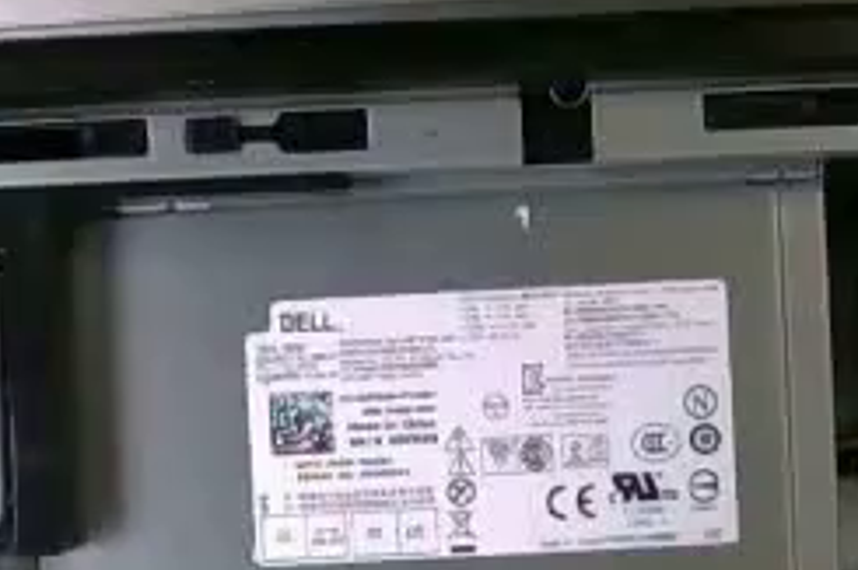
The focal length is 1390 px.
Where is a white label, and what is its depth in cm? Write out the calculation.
Pixel: (488, 421)
Endpoints: (250, 437), (730, 411)
Size in pixels = sqrt((730 - 250)^2 + (437 - 411)^2) = 481 px
True size ≈ 7.7 cm
Depth = focal length * true size / size in pixels = 1390 * 7.7 / 481 = 22.3 cm
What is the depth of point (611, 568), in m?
0.22
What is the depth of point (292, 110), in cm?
21.2
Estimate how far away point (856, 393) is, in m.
0.37
